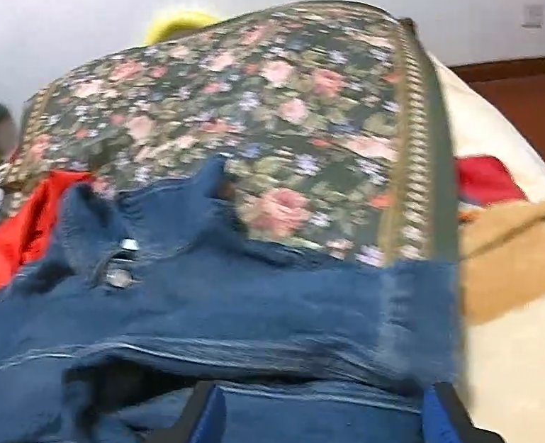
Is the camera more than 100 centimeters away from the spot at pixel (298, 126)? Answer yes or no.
No.
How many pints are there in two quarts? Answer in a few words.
Four pints
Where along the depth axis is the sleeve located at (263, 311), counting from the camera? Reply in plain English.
The image puts the sleeve located at (263, 311) at a depth of 25.2 centimeters.
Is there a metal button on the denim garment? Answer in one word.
Yes
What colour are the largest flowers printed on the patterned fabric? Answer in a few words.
Pink
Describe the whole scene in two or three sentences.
A blue denim garment lies spread out in front of a dark floral-patterned fabric with a decorative border. Red fabric shows on both sides, and tan and cream fabric lies to the right. The tips of a gripper with blue parts are visible at the bottom edge, and a pale wall is in the background.
